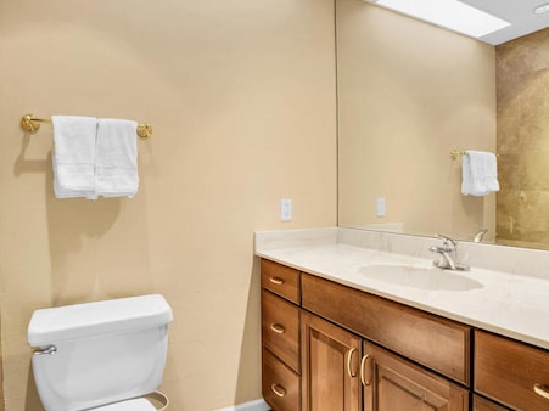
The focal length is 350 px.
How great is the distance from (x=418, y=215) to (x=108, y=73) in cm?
161

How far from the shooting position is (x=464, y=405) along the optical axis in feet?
2.95

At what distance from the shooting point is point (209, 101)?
1703 millimetres

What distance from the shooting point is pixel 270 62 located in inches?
73.8

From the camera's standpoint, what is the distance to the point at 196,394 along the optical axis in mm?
1721

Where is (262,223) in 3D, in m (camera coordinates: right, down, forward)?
(-0.07, 0.09, 1.86)

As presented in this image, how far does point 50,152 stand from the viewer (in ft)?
4.56

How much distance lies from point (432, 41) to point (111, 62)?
152cm

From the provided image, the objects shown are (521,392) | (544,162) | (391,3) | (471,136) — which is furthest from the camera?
(391,3)

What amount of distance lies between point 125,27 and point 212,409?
187 cm

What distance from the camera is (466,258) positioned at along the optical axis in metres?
1.52

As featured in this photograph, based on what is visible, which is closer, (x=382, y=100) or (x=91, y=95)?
(x=91, y=95)

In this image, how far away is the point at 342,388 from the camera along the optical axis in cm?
130

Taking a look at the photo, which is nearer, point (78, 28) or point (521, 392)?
point (521, 392)

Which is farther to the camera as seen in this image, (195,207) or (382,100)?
(382,100)

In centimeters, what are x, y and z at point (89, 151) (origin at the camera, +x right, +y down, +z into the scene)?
(-74, -22, 136)

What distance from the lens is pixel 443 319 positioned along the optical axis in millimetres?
952

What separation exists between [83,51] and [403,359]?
66.0 inches

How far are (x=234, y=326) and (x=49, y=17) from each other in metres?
1.62

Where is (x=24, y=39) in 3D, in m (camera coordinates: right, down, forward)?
(-0.98, -0.66, 1.33)

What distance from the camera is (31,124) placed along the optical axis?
1.34 metres

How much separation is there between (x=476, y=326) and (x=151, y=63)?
158 cm

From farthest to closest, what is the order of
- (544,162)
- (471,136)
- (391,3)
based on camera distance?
1. (391,3)
2. (471,136)
3. (544,162)
